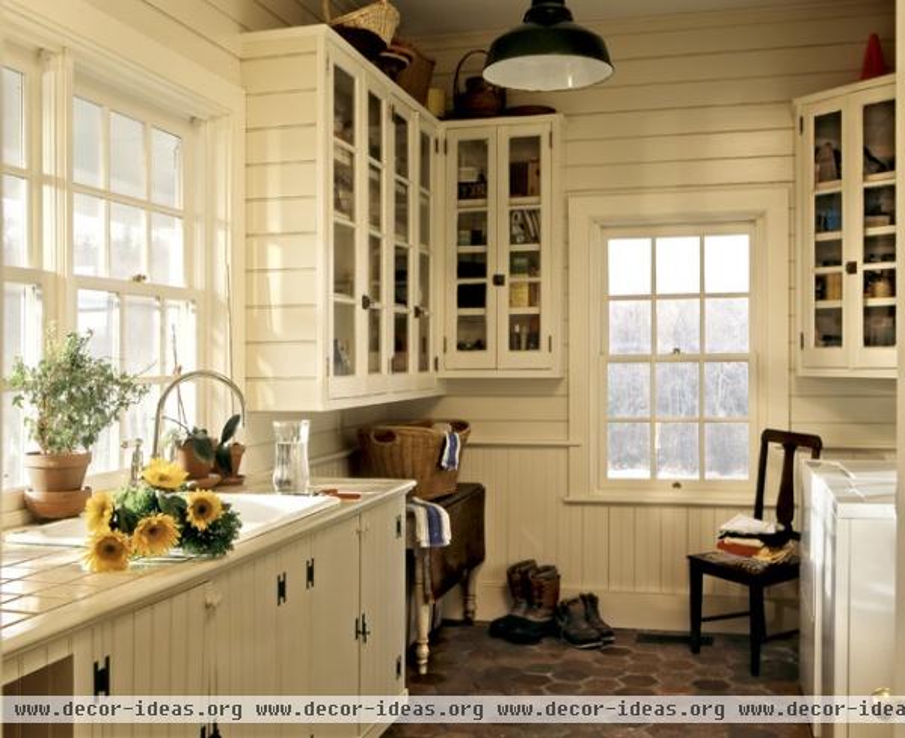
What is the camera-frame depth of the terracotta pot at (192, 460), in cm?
282.0
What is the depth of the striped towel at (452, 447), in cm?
430.9
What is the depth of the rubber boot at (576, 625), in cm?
457.4
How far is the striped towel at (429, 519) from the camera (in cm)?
386.7
